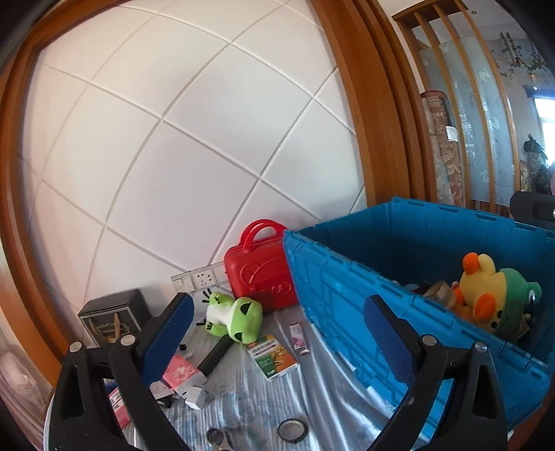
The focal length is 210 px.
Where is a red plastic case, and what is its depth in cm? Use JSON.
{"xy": [257, 268], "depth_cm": 62.7}
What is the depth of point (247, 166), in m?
0.721
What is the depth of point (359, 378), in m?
0.305
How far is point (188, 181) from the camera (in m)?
0.662
